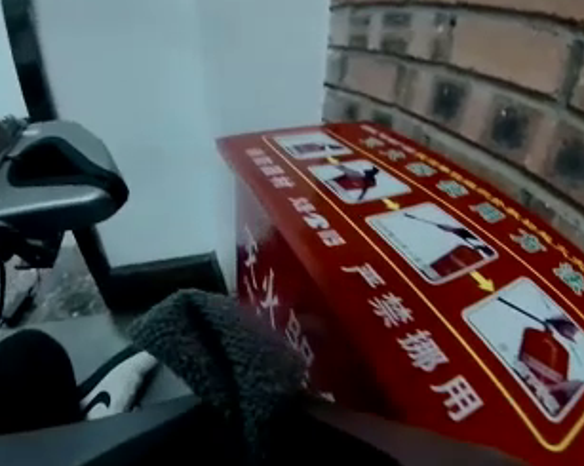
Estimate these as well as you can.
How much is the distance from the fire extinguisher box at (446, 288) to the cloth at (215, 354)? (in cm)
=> 11.5 cm
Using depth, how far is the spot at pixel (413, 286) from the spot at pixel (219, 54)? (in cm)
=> 43.1 cm
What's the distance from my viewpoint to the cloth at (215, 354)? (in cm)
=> 8.5 cm
